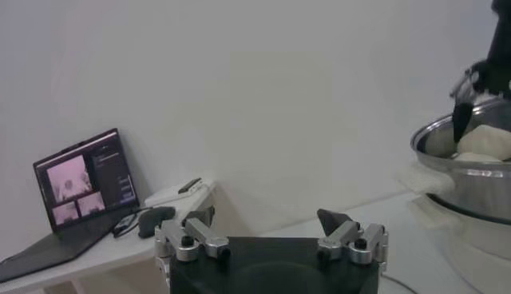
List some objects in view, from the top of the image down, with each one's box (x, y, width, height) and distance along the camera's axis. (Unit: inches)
1. metal steamer pot: [411, 99, 100, 126], 11.7 in
2. black laptop: [0, 129, 139, 154], 33.0 in
3. white power strip: [145, 180, 63, 27], 28.8 in
4. black computer mouse: [138, 207, 38, 31], 21.4 in

